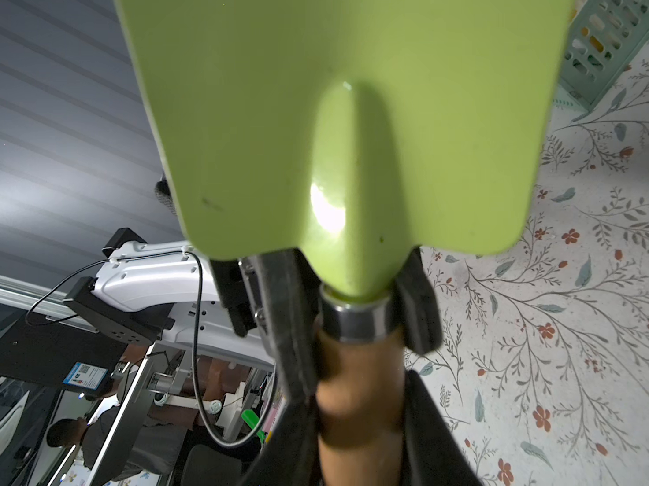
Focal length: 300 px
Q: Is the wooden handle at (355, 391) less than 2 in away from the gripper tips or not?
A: Yes.
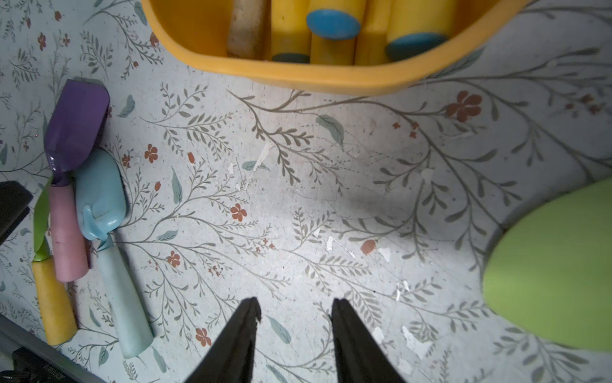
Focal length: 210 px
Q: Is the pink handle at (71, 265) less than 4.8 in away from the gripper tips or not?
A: No.
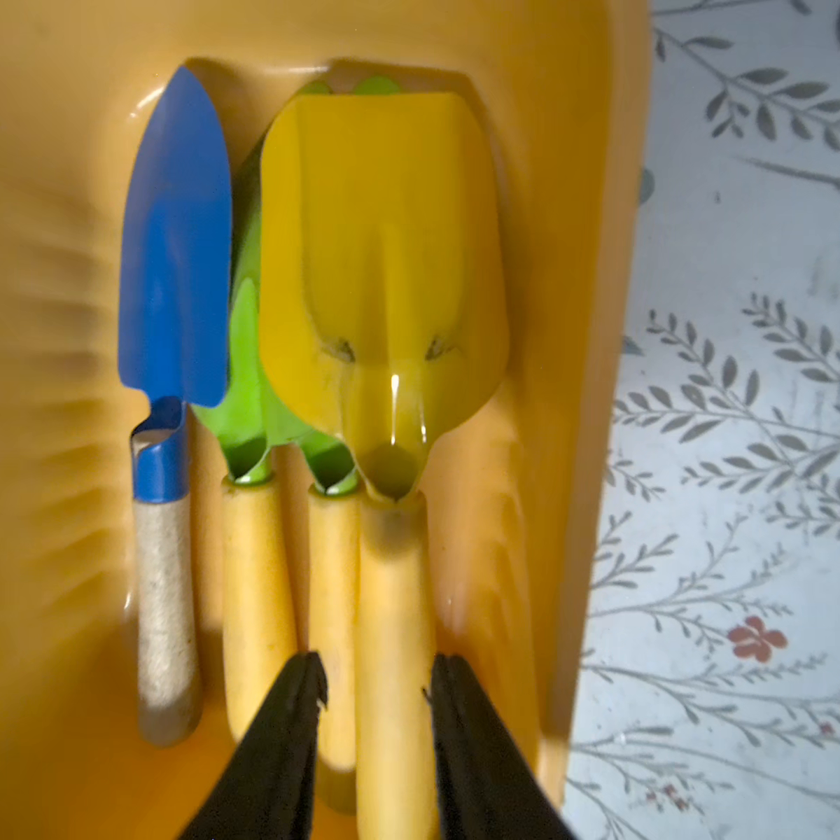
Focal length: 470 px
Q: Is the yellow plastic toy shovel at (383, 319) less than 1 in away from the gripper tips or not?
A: No.
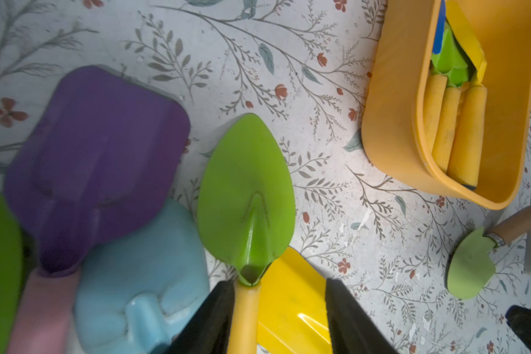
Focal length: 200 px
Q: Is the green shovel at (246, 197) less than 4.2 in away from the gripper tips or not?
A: Yes.
